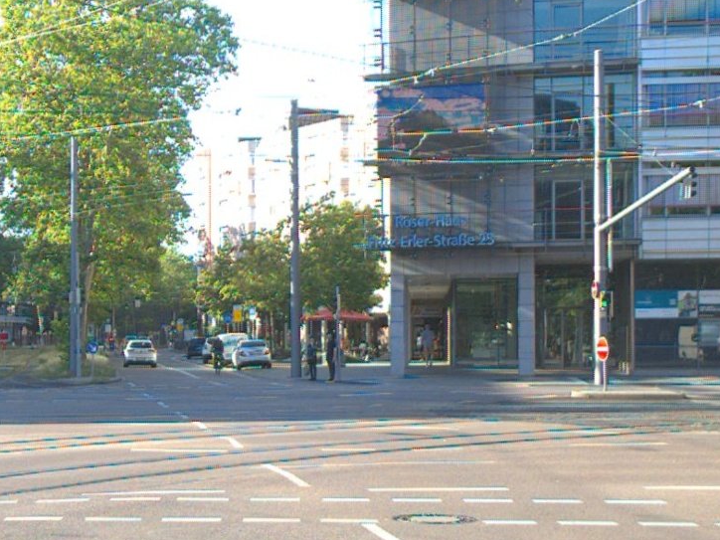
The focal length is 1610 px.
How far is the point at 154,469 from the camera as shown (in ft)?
64.7

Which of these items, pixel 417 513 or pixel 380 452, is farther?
pixel 380 452

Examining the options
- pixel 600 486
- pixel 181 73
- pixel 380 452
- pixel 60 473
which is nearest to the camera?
pixel 600 486

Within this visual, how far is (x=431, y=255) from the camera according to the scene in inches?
2527

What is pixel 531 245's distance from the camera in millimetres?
62847

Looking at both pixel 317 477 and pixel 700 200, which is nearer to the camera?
pixel 317 477

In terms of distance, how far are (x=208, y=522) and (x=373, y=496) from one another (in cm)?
271

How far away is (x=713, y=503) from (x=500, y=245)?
47.4m

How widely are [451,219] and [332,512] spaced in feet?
160

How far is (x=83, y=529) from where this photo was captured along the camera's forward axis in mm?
13142

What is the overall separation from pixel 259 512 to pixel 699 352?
50.9 m

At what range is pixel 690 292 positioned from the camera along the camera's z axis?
2503 inches

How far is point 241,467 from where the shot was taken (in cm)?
1985

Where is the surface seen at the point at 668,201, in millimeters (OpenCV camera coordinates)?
(11554, -2441, 61626)

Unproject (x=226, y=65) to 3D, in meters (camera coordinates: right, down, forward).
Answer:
(-6.20, -9.04, 74.44)

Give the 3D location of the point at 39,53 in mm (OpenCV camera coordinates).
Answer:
(-13316, -8608, 66302)

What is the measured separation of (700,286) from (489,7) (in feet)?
43.7

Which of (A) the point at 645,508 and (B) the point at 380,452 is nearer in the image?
(A) the point at 645,508

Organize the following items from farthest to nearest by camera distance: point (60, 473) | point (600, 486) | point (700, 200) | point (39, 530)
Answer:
point (700, 200), point (60, 473), point (600, 486), point (39, 530)

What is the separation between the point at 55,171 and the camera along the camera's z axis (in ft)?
221

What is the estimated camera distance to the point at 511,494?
16.4m

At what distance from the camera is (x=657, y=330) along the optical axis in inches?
2509

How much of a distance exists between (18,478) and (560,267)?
51998 millimetres
